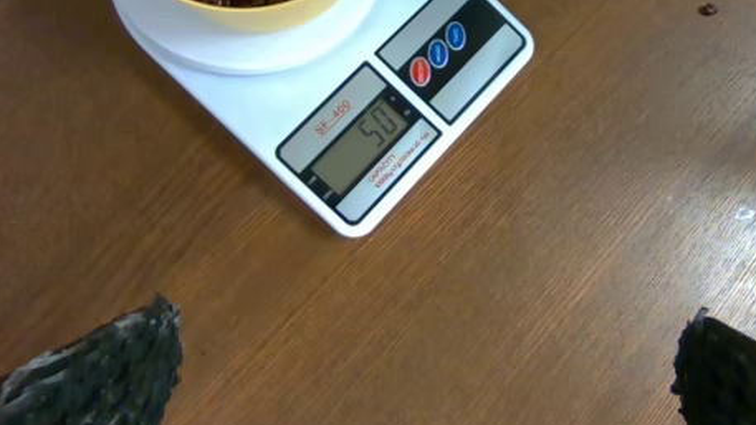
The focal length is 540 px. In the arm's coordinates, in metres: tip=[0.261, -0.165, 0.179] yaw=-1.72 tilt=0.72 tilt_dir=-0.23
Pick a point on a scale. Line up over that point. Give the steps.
Scale: pixel (349, 93)
Where the gripper would land: (408, 310)
Offset right in the picture: about -0.032 m
Offset up in the picture: about 0.108 m
Picture right, in the arm's axes = (cos(yaw), sin(yaw)) = (cos(-1.72), sin(-1.72)) = (-0.149, -0.989)
Picture up, in the arm's axes = (-sin(yaw), cos(yaw)) = (0.989, -0.149)
Move = offset right * picture right + offset up * picture up = -0.032 * (-0.149, -0.989) + 0.108 * (0.989, -0.149) = (0.112, 0.016) m
Target = tip + move = (0.261, -0.165) + (0.112, 0.016) = (0.373, -0.149) m
Length of the move = sqrt(0.112^2 + 0.016^2) = 0.113 m
Lined up before moving (within 0.02 m)? 0.113 >= 0.02, so no
